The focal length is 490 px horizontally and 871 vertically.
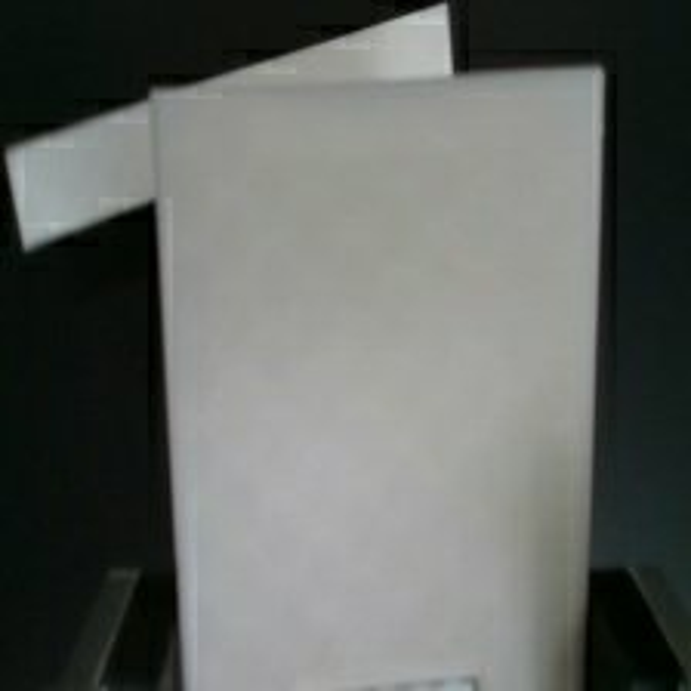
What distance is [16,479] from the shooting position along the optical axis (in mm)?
224

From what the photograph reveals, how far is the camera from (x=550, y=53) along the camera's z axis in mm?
228

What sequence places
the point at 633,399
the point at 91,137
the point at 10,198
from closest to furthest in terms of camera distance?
the point at 91,137 < the point at 10,198 < the point at 633,399

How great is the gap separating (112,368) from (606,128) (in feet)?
0.791

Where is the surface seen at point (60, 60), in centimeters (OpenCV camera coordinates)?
(-12.1, -6.6, 20.4)

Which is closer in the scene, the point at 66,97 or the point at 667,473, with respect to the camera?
the point at 66,97

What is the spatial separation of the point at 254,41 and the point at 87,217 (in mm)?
79

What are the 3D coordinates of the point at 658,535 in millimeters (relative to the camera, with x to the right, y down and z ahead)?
(171, 61, 271)

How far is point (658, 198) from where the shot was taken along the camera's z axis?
24.4 cm

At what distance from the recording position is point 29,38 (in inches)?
7.93

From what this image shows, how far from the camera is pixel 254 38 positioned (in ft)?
0.695

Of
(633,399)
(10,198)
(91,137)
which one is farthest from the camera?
(633,399)

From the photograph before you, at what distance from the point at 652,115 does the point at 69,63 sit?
26.7 centimetres

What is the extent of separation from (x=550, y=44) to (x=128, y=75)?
18.9 centimetres

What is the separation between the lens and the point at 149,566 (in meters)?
0.237

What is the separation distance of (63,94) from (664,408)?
0.304 meters

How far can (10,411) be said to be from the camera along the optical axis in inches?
8.67

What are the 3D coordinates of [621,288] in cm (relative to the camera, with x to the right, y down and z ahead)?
(13.8, -1.5, 24.8)

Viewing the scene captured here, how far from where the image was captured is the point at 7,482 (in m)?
0.224

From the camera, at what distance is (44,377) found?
0.722ft

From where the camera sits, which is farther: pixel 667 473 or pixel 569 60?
pixel 667 473

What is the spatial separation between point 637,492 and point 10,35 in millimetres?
325

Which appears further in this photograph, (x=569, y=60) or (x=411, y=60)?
(x=569, y=60)
